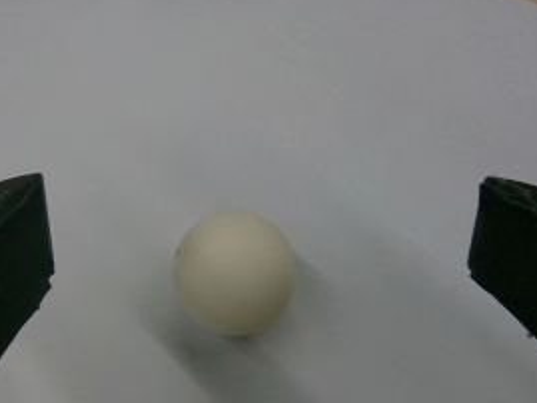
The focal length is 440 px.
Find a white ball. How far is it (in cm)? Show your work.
Location: (236, 260)
Endpoints: (235, 212), (235, 334)
Apparent size = 334 - 212 = 122 px
Real size: about 3.7 cm
Distance from the camera = focal length * real size / apparent size = 440 * 3.7 / 122 = 13.3 cm
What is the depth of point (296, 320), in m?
0.153
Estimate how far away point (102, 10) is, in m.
0.258
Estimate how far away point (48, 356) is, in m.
0.142
